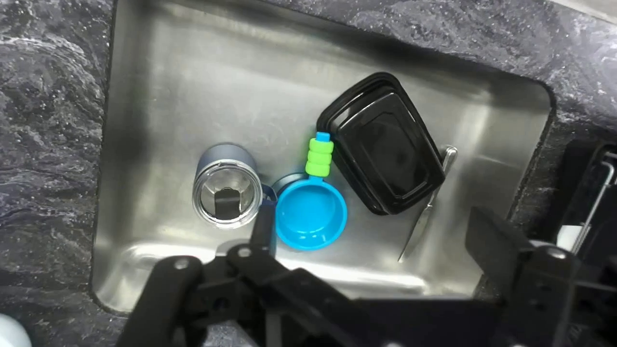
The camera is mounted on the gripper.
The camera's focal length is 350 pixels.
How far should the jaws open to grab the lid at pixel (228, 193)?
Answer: 0.085m, roughly.
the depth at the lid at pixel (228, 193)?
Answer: 0.446m or so.
